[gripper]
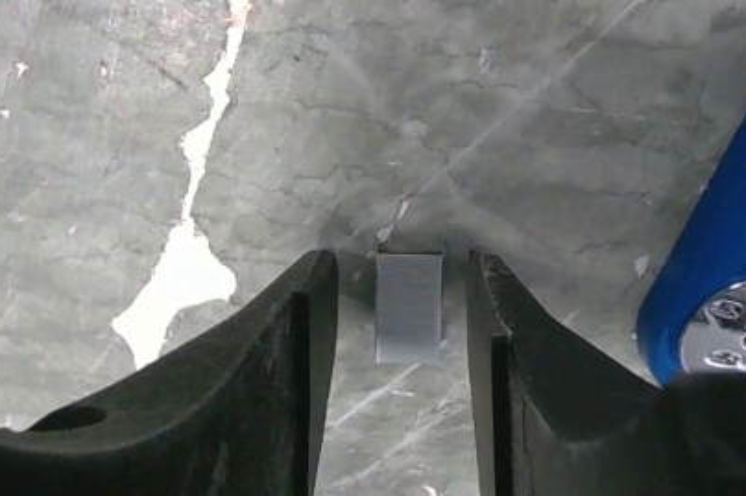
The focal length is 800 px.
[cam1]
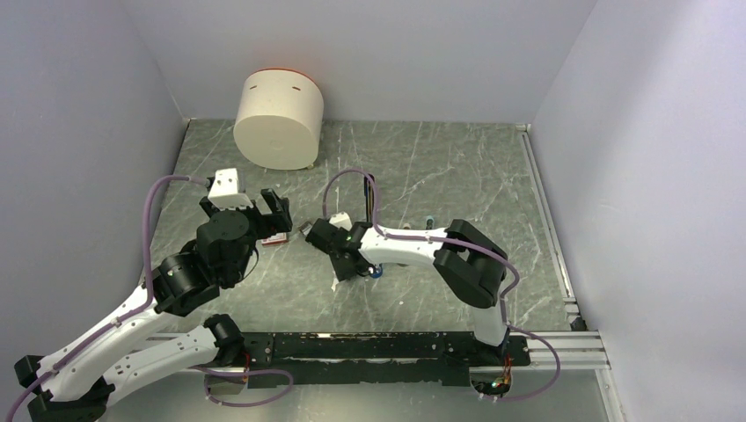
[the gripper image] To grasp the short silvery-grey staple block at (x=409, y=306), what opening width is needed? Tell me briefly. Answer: About 1.3 cm, judging by the image.
